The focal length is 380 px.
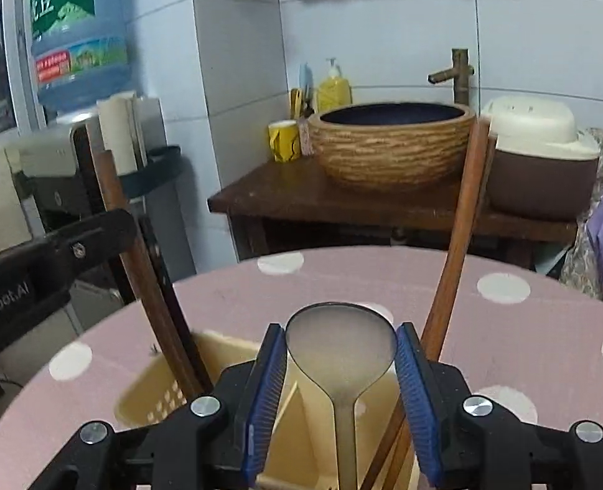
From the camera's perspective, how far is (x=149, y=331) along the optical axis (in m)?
0.462

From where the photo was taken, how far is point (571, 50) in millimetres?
735

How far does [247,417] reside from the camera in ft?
0.246

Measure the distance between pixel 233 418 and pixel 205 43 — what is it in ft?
2.982

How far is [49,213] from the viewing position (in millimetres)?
875

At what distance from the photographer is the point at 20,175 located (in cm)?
84.0

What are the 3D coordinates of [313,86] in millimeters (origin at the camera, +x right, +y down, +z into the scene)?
(31, -486, 1105)

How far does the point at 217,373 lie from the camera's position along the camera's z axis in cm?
21.3

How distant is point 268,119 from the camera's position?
1.081 metres

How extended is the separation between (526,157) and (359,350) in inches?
21.44

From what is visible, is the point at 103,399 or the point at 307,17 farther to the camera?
the point at 307,17

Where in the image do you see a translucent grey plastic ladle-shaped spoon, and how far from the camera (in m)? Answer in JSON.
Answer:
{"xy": [341, 352], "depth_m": 0.126}

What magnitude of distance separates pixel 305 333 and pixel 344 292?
1.179 feet

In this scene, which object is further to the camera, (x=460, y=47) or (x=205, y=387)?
(x=460, y=47)

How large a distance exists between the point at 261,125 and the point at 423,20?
54.8 centimetres

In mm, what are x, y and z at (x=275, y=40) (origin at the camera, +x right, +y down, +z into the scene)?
(-92, -617, 1045)

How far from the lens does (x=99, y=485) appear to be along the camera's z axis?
52 millimetres

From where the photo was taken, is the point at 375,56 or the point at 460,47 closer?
the point at 460,47
